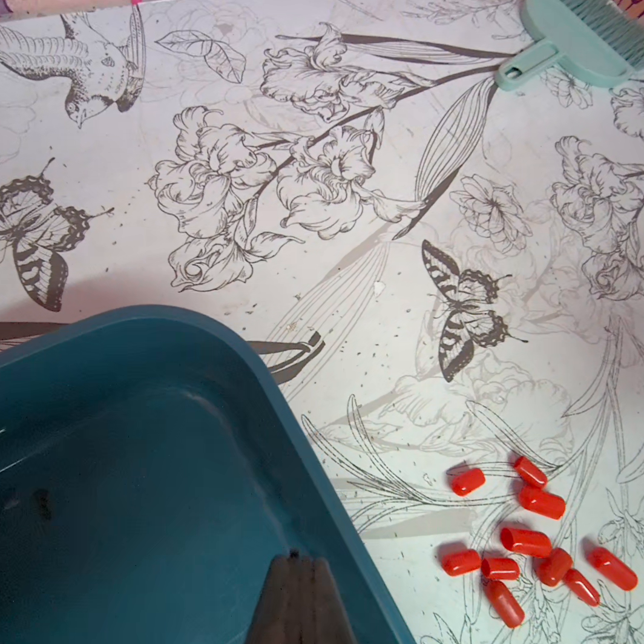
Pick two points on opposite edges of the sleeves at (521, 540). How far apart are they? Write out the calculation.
True span ≈ 2.6 cm
Edge pixels: (501, 536), (552, 548)
Span in pixels = √((552 − 501)² + (548 − 536)²) = 52 px
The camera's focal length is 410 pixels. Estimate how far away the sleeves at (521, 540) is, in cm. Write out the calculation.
Distance = focal length × true span / span in pixels = 410 × 2.6 / 52 = 20.5 cm
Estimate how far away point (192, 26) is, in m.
0.306
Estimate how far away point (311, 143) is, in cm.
28.7
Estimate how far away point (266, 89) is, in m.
0.297
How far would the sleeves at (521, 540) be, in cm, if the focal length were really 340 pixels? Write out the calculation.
Distance = focal length × true span / span in pixels = 340 × 2.6 / 52 = 17.0 cm
